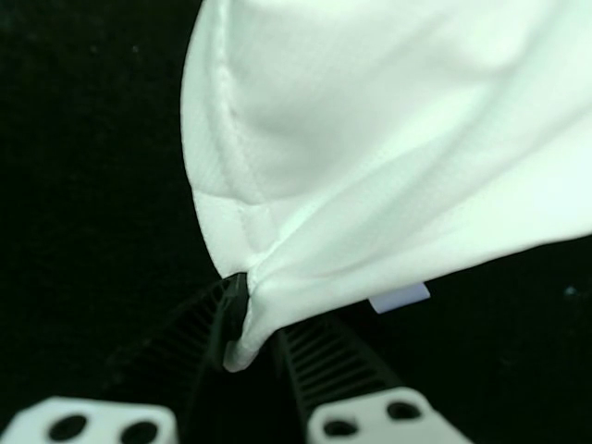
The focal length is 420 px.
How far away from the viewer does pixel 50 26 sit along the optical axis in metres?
0.106

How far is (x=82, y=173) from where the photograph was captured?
12.1 cm

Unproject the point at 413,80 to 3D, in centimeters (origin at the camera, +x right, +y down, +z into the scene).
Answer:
(3.6, -3.9, 12.0)

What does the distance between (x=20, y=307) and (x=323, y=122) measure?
115 mm

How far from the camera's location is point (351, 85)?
11.8 cm

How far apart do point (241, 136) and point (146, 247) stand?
0.046 meters

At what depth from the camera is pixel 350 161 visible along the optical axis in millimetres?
128

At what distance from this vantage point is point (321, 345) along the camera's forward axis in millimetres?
97

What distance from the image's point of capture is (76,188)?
123mm

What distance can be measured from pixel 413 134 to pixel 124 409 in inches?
4.05

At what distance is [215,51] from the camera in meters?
0.111

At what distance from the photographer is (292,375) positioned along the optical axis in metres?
0.089

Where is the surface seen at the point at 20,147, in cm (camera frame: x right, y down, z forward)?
(-7.4, -1.9, 11.8)

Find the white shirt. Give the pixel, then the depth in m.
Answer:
(388, 139), 0.127 m

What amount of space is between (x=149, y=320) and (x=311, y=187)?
0.070 m
